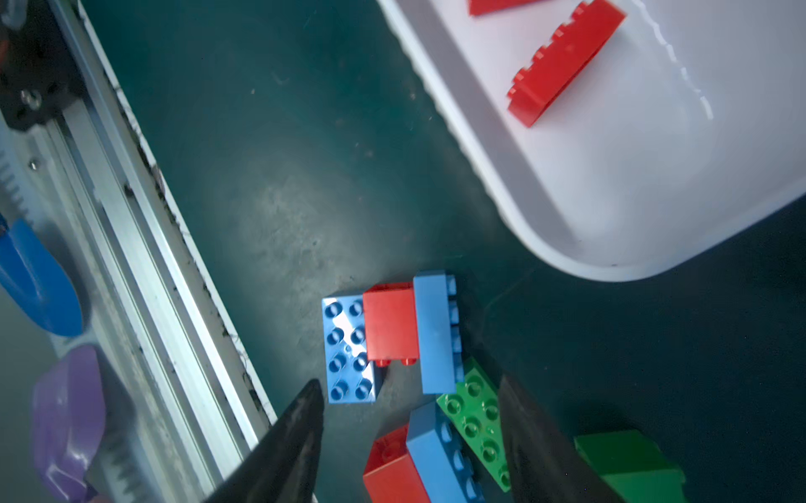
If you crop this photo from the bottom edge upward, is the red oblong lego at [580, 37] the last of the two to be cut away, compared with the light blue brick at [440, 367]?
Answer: yes
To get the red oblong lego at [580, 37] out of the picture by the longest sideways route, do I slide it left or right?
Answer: left
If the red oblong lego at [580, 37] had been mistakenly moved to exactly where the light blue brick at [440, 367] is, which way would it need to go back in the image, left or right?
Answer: right
